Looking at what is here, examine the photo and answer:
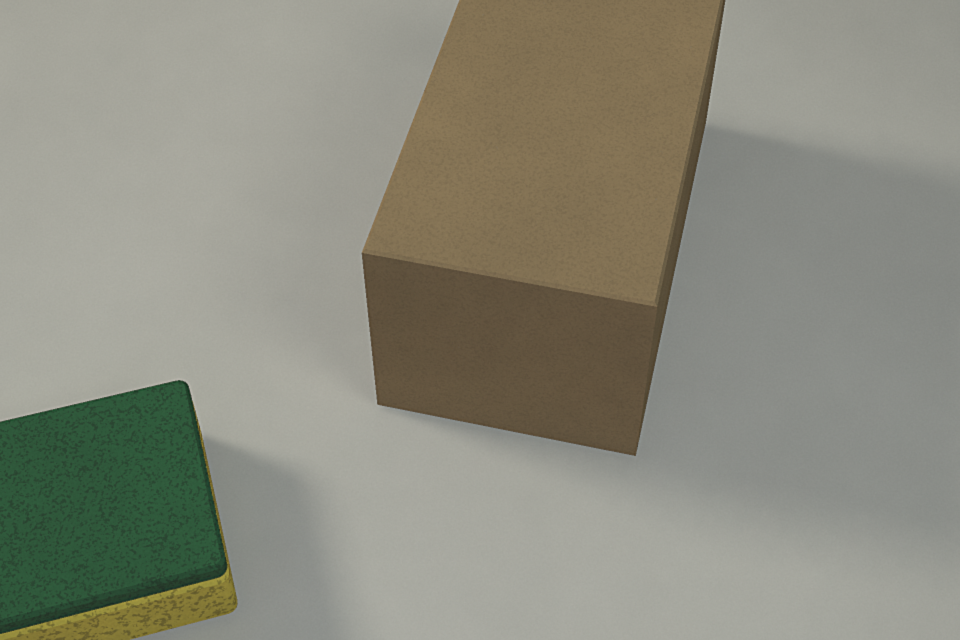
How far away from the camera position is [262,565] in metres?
0.389

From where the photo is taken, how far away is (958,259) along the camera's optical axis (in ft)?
1.490

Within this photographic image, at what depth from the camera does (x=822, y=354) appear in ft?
1.416

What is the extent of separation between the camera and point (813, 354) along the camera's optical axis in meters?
0.432

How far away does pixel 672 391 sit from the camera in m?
0.424

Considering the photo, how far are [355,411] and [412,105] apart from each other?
12.6 centimetres

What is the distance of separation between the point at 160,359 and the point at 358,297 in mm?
61

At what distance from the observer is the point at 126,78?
50.7 centimetres

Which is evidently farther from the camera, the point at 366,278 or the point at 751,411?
the point at 751,411

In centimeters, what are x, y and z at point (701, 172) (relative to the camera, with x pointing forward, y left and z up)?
(47.8, -7.2, 4.8)

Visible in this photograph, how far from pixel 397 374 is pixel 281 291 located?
61 mm

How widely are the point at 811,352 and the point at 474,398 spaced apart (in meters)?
0.103

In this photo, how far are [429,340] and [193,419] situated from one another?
6.5 cm

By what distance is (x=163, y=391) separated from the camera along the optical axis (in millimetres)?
392

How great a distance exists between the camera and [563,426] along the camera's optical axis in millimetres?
406

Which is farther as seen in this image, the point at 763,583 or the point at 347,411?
the point at 347,411

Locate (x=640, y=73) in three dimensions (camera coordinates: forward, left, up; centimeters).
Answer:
(40.7, -4.4, 6.8)

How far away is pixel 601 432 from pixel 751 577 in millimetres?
56

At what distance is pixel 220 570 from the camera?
36.1cm

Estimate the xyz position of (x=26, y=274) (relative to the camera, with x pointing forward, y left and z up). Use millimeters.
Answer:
(452, 139, 14)

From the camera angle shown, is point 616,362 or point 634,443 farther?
point 634,443
